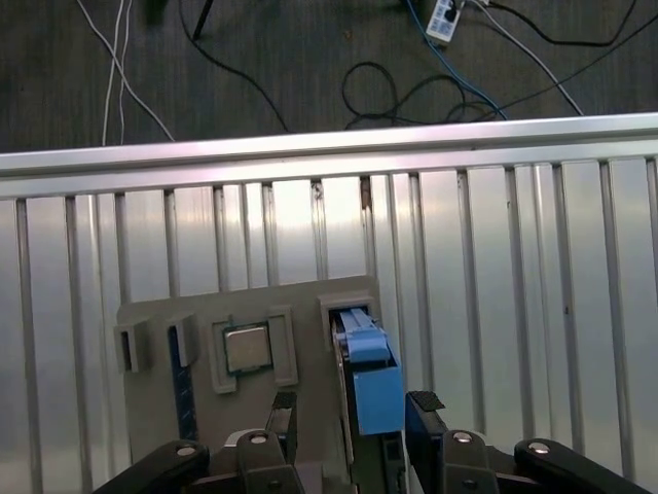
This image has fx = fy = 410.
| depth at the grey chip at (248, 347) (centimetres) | 31.1 |
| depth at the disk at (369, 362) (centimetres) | 17.3 |
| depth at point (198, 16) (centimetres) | 117.8 |
